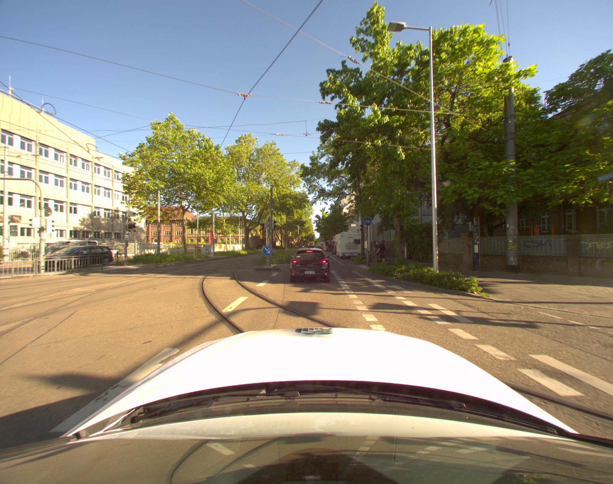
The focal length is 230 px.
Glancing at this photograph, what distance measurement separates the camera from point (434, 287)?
8136mm

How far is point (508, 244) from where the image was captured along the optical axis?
422 inches

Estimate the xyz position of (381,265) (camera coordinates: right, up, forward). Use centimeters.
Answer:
(383, -134, 1236)

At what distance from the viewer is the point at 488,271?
11.6m

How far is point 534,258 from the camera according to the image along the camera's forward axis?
1075 cm

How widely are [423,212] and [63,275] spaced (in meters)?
38.3

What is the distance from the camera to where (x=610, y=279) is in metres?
8.84

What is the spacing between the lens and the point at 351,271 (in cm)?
1446

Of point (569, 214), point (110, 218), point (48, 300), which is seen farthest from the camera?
point (110, 218)

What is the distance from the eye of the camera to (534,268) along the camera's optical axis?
10.7 metres

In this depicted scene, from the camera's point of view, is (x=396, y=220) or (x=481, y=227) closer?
(x=396, y=220)

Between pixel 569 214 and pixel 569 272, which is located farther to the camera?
pixel 569 214

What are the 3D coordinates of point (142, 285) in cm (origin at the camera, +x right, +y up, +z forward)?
(-678, -180, 925)

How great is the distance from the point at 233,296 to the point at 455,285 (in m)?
7.28

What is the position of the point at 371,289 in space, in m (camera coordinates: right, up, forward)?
(2.18, -1.73, 8.19)

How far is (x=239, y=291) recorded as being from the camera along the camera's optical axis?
7890mm

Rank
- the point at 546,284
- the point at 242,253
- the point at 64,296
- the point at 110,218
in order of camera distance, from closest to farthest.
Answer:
the point at 64,296 → the point at 546,284 → the point at 242,253 → the point at 110,218

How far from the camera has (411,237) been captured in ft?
62.1

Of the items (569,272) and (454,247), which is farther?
(454,247)

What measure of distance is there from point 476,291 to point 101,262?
74.8 ft

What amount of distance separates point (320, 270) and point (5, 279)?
15.2 metres

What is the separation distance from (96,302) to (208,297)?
2.98m

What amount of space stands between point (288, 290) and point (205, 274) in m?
6.94
